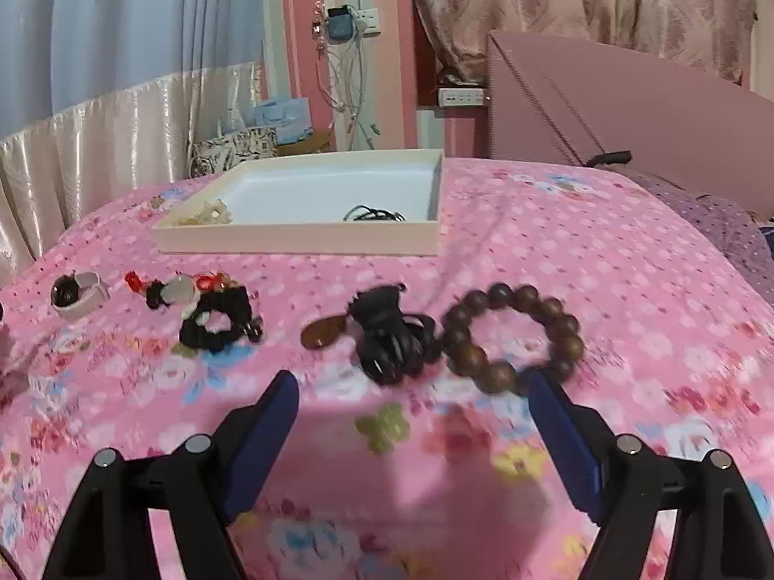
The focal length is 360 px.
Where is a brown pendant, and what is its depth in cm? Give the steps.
Position in the image: (318, 335)
Endpoints: (300, 339), (346, 327)
Size in the image = sqrt((346 - 300)^2 + (339 - 327)^2) = 48 px
Physical size ≈ 3.2 cm
Depth = focal length * physical size / size in the image = 360 * 3.2 / 48 = 24.0 cm
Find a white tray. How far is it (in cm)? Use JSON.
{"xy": [286, 204], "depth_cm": 42.9}
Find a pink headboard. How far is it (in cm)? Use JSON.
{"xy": [694, 128], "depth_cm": 87.2}
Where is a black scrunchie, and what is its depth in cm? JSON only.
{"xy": [231, 300], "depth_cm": 24.7}
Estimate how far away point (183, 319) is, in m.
0.247
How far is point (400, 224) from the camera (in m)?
0.298
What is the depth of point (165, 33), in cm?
50.6
